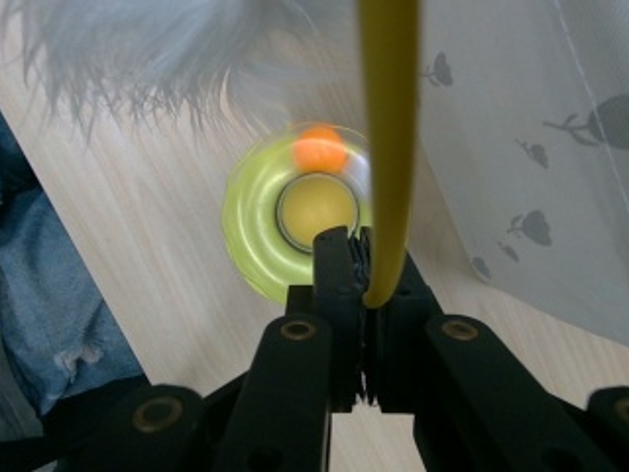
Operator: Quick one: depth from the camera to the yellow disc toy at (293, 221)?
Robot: Roughly 178 millimeters
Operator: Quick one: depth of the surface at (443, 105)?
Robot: Roughly 249 millimeters
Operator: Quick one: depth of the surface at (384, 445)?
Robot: Roughly 344 millimeters
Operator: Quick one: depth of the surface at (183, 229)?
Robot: Roughly 314 millimeters
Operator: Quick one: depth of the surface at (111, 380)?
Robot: Roughly 373 millimeters
